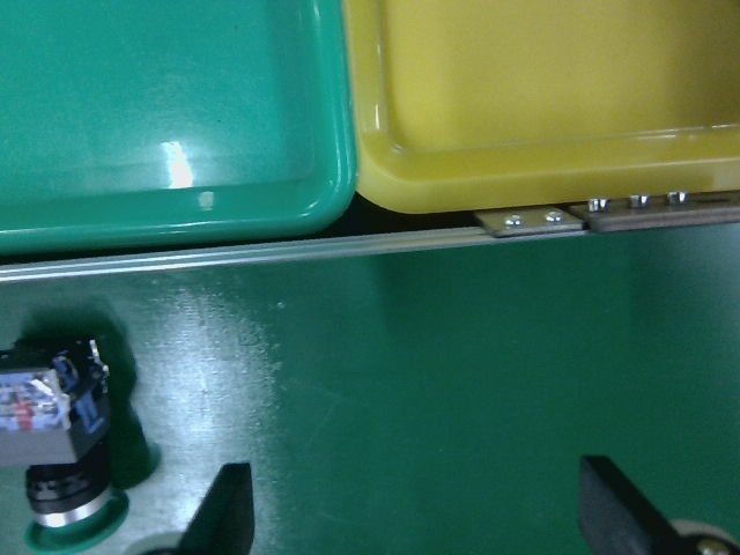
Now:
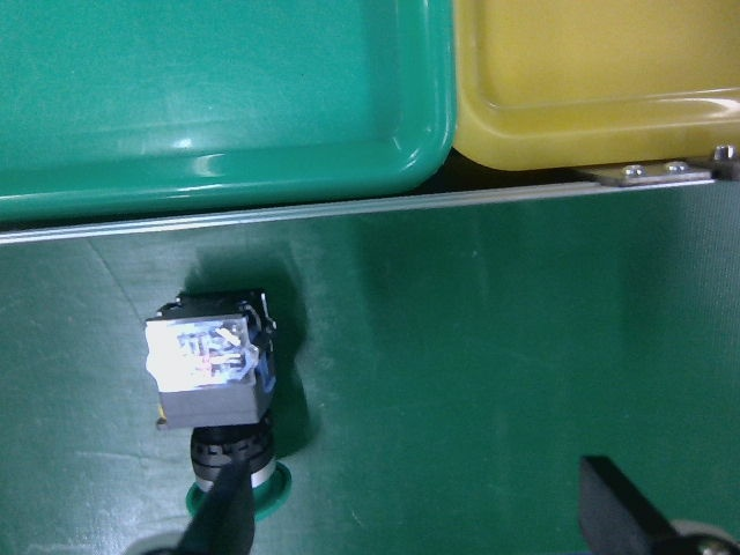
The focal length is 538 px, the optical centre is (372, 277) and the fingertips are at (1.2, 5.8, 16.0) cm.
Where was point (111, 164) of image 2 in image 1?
[45, 204]
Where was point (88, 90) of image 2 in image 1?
[21, 132]
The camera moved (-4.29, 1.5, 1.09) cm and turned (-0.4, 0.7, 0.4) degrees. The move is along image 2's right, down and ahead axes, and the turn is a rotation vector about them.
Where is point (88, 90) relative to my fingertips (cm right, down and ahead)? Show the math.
In image 1: (21, 132)
Lens distortion: small
With the camera's turn undone = (21, 132) rotated by (0.4, -0.7, -0.4) degrees = (10, 129)
Disparity in x = 10 - 88 = -78 px
Pixels from centre = 10 - 372 = -362 px
Depth = (focal length * move right - pixels from centre * move ahead) / disparity = (538 * (-4.29) - (-362) * 1.09) / (-78) = (-2308.02 - (-394.58)) / (-78) = -1913.44 / (-78) = 24.5 cm
Right of the camera = (x - centre x) * depth / focal length = (88 - 372) * 24.5 / 538 = -12.9 cm
Down from the camera = (y - centre y) * depth / focal length = (90 - 277) * 24.5 / 538 = -8.5 cm
Offset = (right, down, depth) - fingertips = (-12.9, -8.5, 24.5) - (1.2, 5.8, 16.0) = (-14.1, -14.3, 8.5) cm
Between the fingers? no
